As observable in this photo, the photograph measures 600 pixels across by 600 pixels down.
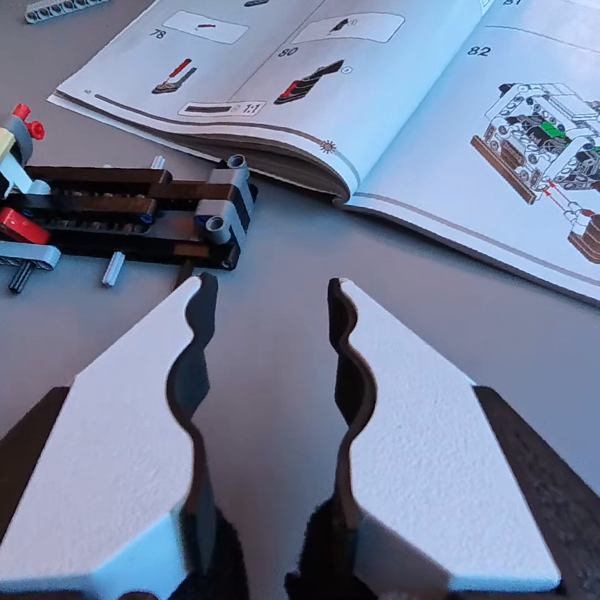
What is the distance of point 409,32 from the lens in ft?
0.757

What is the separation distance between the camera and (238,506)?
0.510ft

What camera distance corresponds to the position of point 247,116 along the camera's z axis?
0.223m

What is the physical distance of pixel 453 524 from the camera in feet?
0.223

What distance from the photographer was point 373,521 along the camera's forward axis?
0.222ft

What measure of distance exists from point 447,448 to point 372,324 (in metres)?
0.038

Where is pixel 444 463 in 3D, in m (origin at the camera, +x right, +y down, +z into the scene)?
(0.022, 0.026, 0.078)

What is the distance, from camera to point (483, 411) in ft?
0.288

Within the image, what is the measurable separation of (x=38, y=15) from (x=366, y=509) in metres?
0.373

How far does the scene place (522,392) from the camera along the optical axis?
16.6 cm

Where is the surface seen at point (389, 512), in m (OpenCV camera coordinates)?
(0.013, 0.030, 0.069)

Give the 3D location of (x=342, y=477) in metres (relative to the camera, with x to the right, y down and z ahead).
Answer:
(0.006, 0.027, 0.075)

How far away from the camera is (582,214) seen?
0.197 metres

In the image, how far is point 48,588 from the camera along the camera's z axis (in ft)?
0.191
